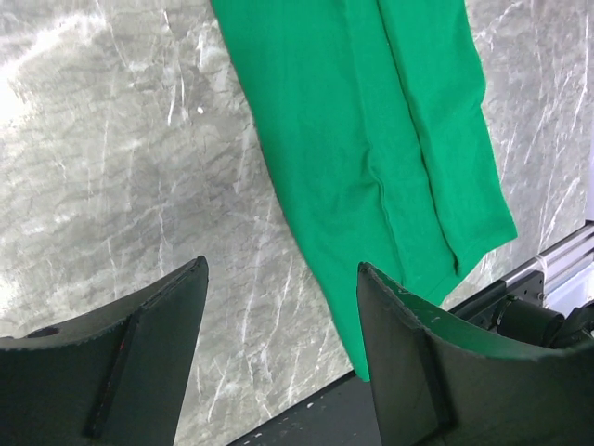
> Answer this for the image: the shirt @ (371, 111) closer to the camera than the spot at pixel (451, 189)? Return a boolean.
True
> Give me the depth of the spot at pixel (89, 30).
Estimated at 19.7 cm.
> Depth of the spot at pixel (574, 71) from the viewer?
Estimated at 48.6 cm.
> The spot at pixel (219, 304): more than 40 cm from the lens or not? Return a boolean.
False
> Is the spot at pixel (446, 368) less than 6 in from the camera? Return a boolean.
True
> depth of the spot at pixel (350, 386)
That's 35.1 cm.
